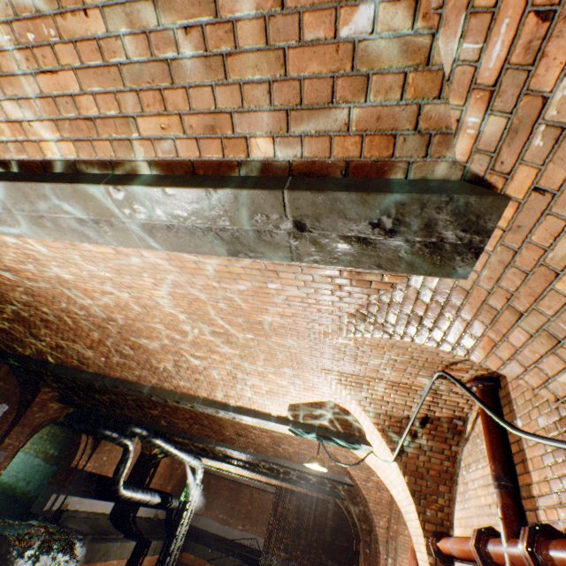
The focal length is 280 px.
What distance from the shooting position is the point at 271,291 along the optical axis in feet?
9.21

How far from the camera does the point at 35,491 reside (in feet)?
46.3

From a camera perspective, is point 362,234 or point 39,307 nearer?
point 362,234

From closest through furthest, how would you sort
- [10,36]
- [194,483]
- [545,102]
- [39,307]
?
1. [545,102]
2. [10,36]
3. [39,307]
4. [194,483]

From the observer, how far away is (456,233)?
148 cm

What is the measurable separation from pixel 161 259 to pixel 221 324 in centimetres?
150

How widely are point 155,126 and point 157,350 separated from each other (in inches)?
177

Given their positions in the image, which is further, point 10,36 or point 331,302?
point 331,302

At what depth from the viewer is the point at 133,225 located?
6.82 feet

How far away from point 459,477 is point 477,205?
4.36 metres

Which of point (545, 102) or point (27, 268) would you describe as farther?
point (27, 268)

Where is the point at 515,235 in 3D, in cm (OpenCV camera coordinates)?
(111, -23, 135)

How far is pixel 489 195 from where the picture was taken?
4.29 ft

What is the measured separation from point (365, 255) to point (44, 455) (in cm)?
2110

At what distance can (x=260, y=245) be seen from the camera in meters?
1.91

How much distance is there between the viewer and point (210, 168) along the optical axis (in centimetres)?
174

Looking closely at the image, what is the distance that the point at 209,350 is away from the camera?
4762 millimetres

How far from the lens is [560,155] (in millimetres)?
1075

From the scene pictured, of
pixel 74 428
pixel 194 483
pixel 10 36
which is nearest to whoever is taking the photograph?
pixel 10 36

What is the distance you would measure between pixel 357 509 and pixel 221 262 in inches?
544

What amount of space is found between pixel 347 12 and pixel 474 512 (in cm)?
499

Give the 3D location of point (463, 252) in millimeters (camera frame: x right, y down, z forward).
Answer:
(995, -168, 1558)

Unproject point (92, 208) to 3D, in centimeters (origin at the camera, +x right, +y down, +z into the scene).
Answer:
(-139, -54, 206)
